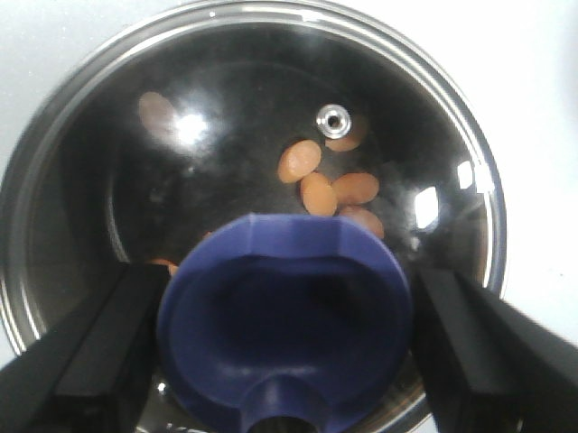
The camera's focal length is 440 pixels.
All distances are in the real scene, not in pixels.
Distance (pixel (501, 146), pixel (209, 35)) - 18.7 cm
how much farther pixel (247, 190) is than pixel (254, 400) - 14.6 cm
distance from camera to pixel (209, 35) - 13.8 cm
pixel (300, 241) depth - 8.6 cm
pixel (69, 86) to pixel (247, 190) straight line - 11.2 cm
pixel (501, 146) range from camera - 25.3 cm
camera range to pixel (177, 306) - 8.6 cm
